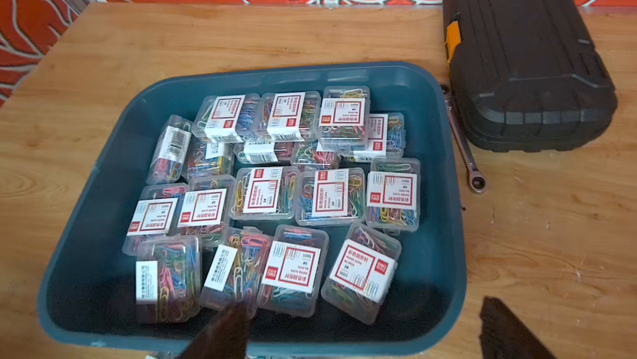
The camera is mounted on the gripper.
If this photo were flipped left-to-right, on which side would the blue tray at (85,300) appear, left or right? right
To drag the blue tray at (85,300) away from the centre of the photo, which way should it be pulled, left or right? left
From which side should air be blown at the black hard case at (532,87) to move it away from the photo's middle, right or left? left
